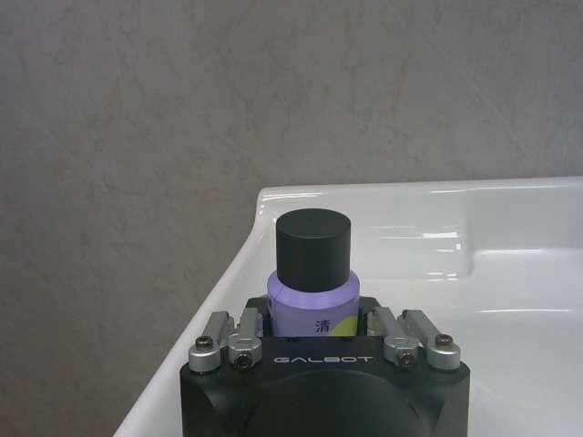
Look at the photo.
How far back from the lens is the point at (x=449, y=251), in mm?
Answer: 331
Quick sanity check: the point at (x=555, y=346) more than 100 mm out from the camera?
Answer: yes
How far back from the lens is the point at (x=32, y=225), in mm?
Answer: 492
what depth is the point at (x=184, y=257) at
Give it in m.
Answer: 0.466
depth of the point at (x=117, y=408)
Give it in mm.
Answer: 630
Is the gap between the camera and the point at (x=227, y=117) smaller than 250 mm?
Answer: no
